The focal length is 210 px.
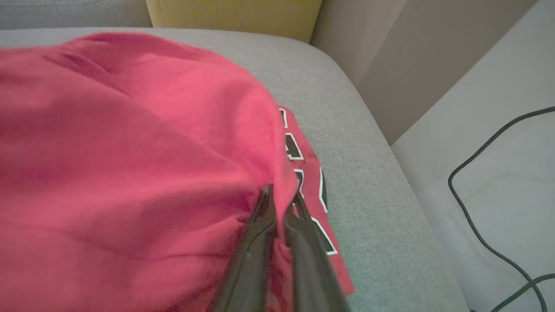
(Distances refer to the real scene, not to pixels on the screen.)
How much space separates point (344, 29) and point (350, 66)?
0.213 ft

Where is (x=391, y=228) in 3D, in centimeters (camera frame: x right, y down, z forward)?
(9.6, 4.7, 18.0)

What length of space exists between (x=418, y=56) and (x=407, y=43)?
0.126ft

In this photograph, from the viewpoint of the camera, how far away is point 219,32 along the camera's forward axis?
0.990ft

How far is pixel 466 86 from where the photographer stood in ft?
1.247

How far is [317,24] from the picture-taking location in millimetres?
427

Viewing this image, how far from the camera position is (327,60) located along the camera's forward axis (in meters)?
0.327

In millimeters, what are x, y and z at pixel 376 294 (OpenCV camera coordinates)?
(68, 83, 144)

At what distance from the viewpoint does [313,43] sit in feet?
1.475

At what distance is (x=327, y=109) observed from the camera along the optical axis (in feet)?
0.817

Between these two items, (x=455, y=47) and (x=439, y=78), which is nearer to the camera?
(x=455, y=47)

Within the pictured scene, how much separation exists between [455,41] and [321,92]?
0.791 ft

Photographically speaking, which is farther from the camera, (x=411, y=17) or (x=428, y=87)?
(x=428, y=87)

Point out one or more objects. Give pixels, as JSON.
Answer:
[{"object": "dark cable", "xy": [470, 221]}, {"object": "garment", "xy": [130, 151]}]

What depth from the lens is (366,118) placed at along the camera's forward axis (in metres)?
0.260

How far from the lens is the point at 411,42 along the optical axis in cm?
30.0

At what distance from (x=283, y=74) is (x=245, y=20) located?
17.3 centimetres

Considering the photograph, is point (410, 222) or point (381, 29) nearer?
point (410, 222)
